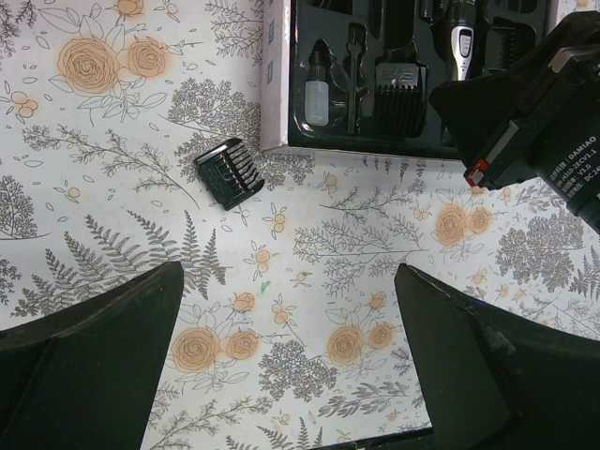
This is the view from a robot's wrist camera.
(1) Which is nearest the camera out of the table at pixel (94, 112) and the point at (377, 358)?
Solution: The table at pixel (94, 112)
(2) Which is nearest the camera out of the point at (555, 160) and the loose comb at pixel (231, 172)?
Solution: The point at (555, 160)
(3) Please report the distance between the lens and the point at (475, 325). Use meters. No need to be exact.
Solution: Roughly 0.09 meters
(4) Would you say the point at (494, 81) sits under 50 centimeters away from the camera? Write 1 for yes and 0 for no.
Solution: 1
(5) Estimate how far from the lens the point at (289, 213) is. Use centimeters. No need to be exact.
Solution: Roughly 33 centimeters
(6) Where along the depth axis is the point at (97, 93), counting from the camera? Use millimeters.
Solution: Roughly 270 millimeters
